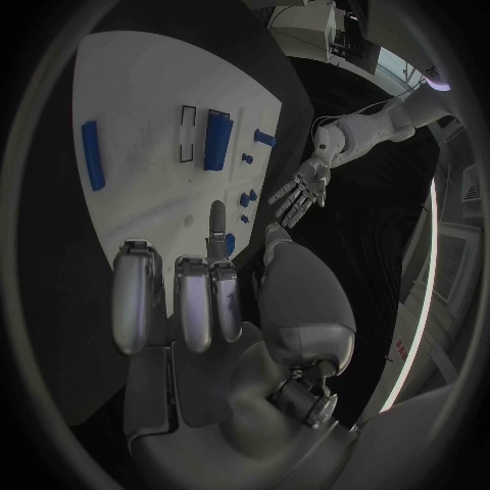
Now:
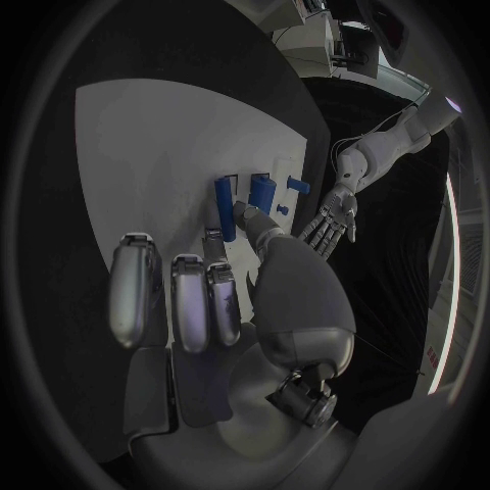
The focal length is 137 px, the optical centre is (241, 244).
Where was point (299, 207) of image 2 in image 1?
[271, 168]
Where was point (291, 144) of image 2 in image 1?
[263, 102]
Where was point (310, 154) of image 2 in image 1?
[287, 120]
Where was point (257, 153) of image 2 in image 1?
[222, 97]
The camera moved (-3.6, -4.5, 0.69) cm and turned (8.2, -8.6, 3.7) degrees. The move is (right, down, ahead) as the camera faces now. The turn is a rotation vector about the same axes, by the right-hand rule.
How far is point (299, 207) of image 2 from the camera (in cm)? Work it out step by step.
Same point in image 1: (271, 168)
Lens distortion: too large to triangulate
Depth: about 39.2 cm
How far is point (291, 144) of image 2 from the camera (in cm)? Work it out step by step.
Same point in image 1: (263, 102)
Lens distortion: too large to triangulate
Depth: about 24.0 cm
